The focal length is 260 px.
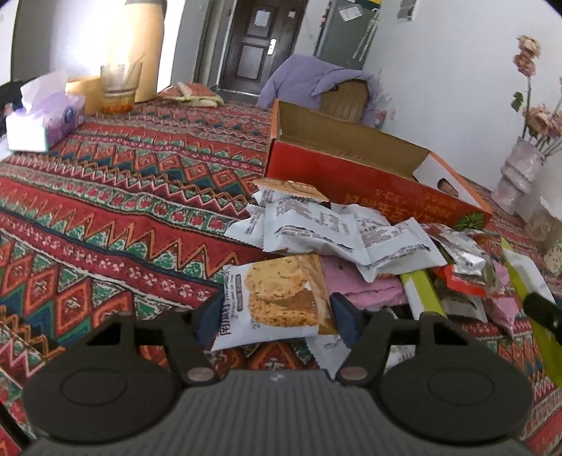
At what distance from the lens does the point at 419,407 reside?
42mm

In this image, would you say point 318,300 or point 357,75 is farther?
point 357,75

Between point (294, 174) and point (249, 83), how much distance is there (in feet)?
15.08

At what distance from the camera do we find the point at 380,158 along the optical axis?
0.47 m

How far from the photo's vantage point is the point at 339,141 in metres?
0.45

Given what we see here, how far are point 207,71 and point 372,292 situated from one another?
409.6 centimetres

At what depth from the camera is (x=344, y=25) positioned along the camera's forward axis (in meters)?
2.13

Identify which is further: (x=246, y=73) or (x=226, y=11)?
(x=246, y=73)

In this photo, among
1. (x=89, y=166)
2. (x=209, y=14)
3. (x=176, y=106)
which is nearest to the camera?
(x=89, y=166)

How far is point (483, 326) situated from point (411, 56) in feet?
6.66

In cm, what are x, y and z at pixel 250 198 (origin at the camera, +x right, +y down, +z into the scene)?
(-2.9, -3.7, 27.6)

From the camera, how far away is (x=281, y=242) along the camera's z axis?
17.9 centimetres

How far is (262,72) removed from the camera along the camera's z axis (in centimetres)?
392.4

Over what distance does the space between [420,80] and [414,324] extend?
1.87 meters

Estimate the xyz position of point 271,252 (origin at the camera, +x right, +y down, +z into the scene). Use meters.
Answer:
(-0.004, 0.012, 0.178)

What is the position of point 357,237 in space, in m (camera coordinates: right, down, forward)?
(0.064, 0.004, 0.206)

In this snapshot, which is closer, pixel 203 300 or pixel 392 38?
pixel 203 300

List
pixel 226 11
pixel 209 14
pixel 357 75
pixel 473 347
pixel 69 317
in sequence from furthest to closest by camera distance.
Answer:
pixel 226 11 > pixel 209 14 > pixel 357 75 > pixel 69 317 > pixel 473 347

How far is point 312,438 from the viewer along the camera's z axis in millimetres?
38

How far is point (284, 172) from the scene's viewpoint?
0.25m

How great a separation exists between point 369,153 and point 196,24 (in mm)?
3054

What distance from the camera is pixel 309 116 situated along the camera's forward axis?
1.388ft

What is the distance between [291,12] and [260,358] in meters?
4.88
